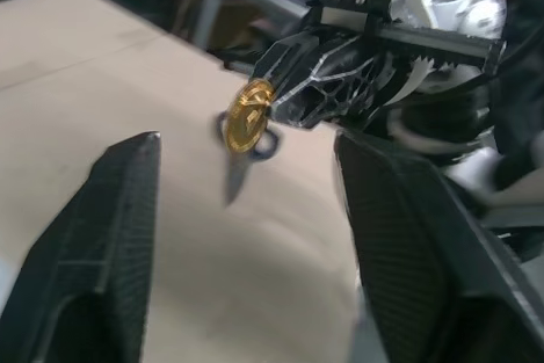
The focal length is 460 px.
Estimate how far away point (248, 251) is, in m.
0.359
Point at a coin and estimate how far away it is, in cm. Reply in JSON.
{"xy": [247, 116], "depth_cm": 12.0}
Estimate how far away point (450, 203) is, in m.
0.068
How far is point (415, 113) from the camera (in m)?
0.311
